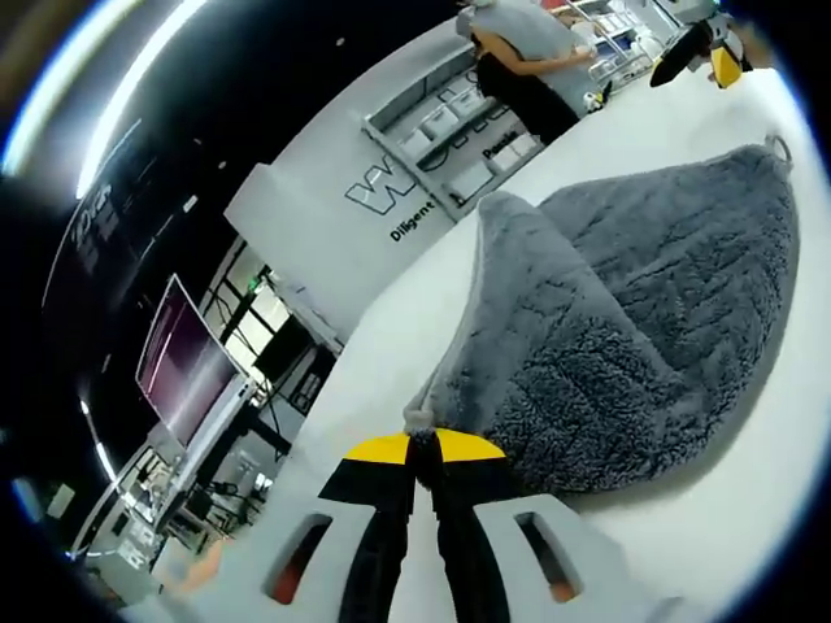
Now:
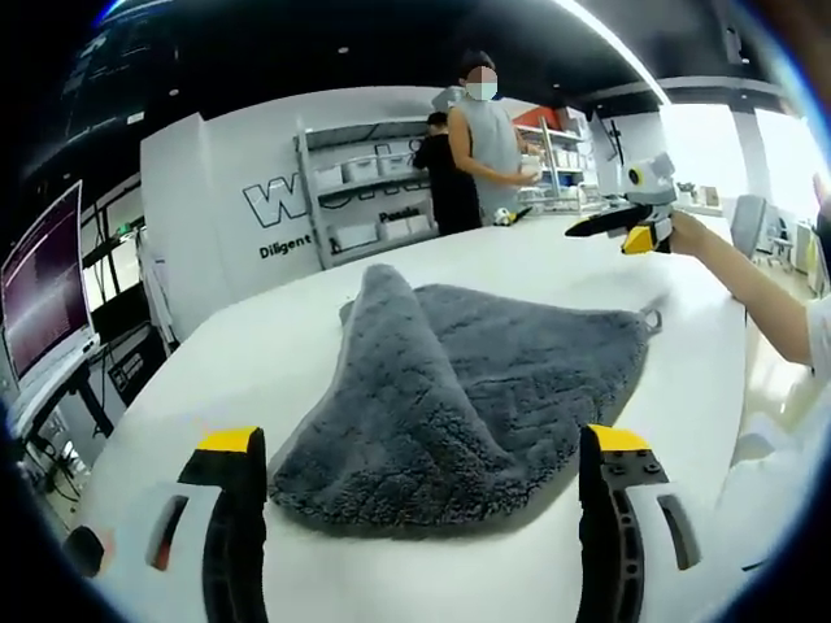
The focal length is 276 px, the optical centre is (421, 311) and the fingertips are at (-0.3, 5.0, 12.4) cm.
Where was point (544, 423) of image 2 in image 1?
[718, 318]
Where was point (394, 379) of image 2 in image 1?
[526, 300]
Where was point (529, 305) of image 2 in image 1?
[657, 173]
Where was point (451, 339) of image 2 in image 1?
[589, 239]
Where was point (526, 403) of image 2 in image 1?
[691, 292]
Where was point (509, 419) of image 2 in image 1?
[677, 321]
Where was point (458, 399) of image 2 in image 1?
[611, 309]
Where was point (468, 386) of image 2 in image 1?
[620, 289]
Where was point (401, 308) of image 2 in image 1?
[522, 225]
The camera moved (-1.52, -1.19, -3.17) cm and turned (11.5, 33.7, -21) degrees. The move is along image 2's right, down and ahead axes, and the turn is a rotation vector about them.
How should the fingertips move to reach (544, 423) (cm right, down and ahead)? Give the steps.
Same point in image 1: (718, 318)
Lens distortion: too large to triangulate
Depth ≈ 13.1 cm
Right of the camera ≈ 6.8 cm
Down from the camera ≈ 6.1 cm
Offset = (right, down, depth) − fingertips = (6.8, 6.1, 13.1) − (-0.3, 5.0, 12.4) = (7.1, 1.1, 0.7) cm
Between the fingers? no
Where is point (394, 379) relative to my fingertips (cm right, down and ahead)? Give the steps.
Same point in image 1: (526, 300)
Lens distortion: too large to triangulate
Depth ≈ 17.7 cm
Right of the camera ≈ -1.8 cm
Down from the camera ≈ 4.5 cm
Offset = (right, down, depth) − fingertips = (-1.8, 4.5, 17.7) − (-0.3, 5.0, 12.4) = (-1.5, -0.5, 5.3) cm
Between the fingers? no
